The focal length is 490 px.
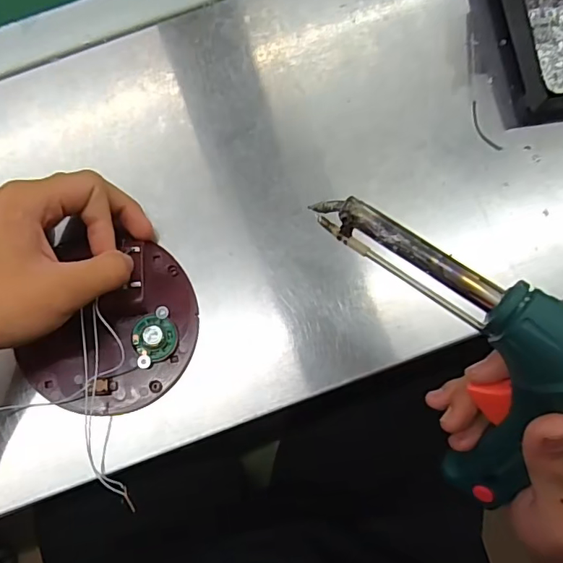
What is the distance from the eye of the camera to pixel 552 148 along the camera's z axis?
372 mm

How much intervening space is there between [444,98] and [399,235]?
178mm

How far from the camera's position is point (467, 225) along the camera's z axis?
0.357m

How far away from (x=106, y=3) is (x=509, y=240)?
338mm

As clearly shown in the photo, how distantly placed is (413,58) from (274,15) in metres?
0.108

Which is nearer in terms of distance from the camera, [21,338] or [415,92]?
[21,338]

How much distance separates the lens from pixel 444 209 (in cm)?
35.9

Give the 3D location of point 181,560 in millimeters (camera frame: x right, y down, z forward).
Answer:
(-74, 206, 339)

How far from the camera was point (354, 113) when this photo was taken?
37.0 cm

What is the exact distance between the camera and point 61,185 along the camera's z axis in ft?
0.905

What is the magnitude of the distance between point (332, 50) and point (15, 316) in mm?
290

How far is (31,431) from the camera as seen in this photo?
478mm

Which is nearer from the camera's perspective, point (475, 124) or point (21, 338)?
point (21, 338)

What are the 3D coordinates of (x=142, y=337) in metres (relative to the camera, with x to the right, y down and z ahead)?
(-0.090, 0.038, 0.308)

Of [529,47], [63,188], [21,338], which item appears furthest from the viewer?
[529,47]

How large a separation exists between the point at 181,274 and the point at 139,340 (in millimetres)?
54

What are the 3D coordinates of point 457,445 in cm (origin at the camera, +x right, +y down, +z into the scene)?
(9.8, 9.4, 28.2)

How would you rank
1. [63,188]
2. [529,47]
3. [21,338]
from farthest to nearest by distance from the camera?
[529,47] → [63,188] → [21,338]

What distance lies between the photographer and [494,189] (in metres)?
0.361

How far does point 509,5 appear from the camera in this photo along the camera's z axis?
0.378m

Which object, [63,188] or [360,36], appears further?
[360,36]

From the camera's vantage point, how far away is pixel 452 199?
36.0 centimetres

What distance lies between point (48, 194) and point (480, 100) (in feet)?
0.989
